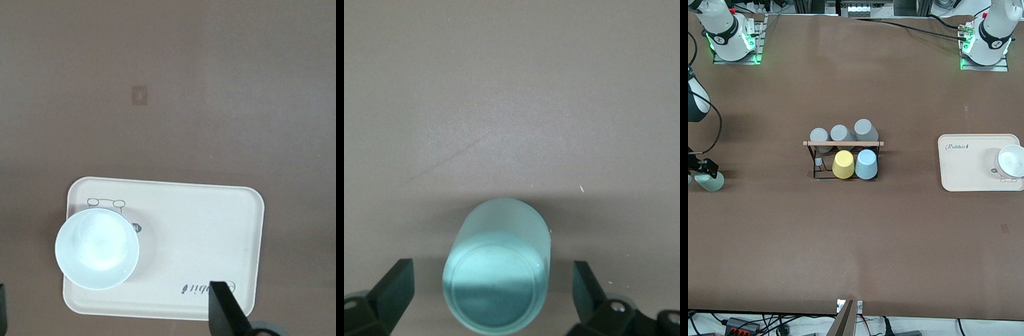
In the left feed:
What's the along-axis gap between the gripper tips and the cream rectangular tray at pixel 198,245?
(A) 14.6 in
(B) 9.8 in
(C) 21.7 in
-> A
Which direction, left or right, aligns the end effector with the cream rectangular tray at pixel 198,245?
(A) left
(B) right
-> B
